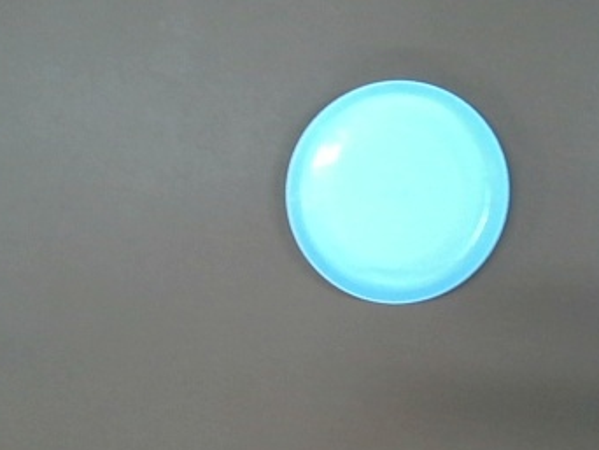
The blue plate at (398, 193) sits 58.3 centimeters from the camera.
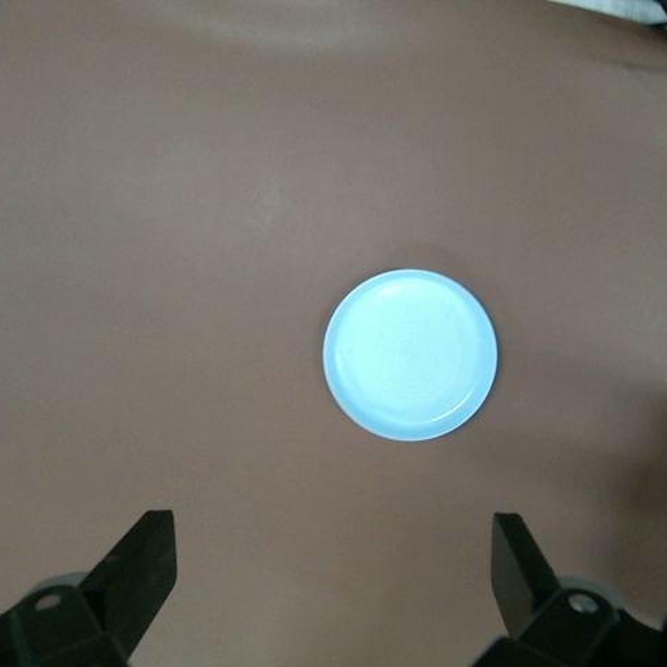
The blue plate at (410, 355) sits 59.3 centimeters from the camera.
